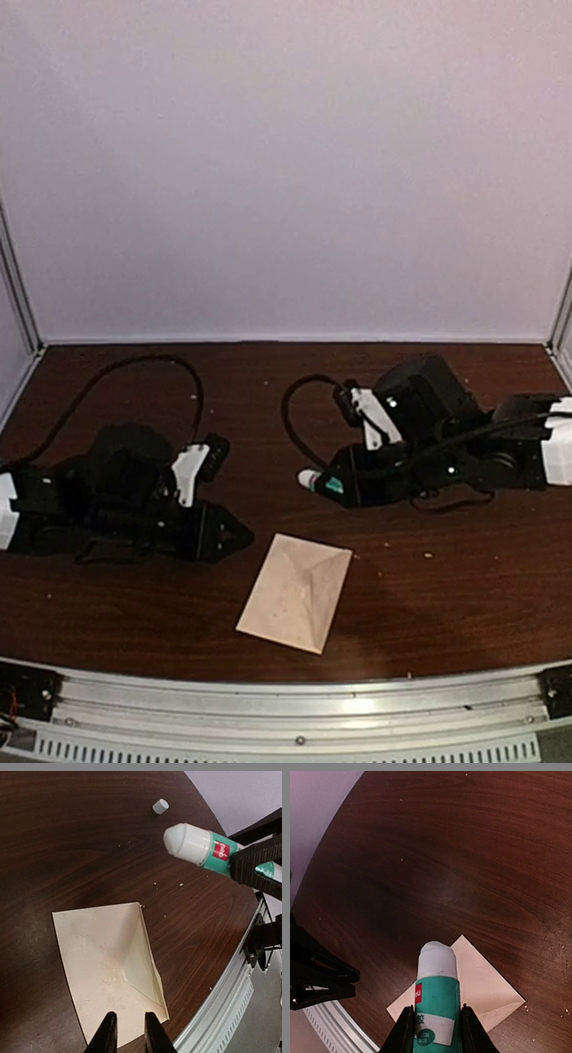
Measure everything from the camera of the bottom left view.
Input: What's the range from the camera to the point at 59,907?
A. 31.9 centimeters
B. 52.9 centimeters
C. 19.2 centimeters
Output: C.
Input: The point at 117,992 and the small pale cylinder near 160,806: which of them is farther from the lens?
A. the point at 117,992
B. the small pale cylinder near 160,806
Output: B.
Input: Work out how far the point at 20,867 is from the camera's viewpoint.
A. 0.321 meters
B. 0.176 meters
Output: B.
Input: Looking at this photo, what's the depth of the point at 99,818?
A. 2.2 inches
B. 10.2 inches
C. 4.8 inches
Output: B.
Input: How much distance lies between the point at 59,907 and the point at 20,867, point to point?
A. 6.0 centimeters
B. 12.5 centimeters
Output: A.
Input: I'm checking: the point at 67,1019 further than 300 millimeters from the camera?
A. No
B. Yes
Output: A.
